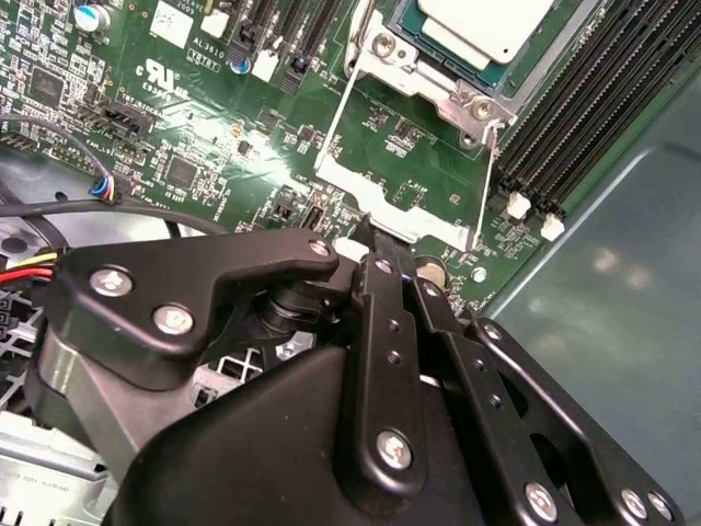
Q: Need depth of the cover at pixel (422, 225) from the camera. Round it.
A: From the lens, the cover at pixel (422, 225) is about 20 centimetres away.
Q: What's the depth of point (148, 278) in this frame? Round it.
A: The distance from the camera to point (148, 278) is 8 centimetres.
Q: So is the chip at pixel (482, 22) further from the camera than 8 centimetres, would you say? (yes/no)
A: Yes.
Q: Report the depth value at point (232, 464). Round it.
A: Point (232, 464) lies at roughly 6 centimetres from the camera.
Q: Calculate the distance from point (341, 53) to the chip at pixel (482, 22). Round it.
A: distance from point (341, 53) to the chip at pixel (482, 22) is roughly 5 centimetres
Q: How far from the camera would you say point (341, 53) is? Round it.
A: Measured from the camera, point (341, 53) is 17 centimetres away.
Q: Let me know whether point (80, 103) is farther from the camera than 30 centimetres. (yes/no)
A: No.
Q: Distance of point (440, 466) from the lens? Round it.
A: Measured from the camera, point (440, 466) is 7 centimetres away.
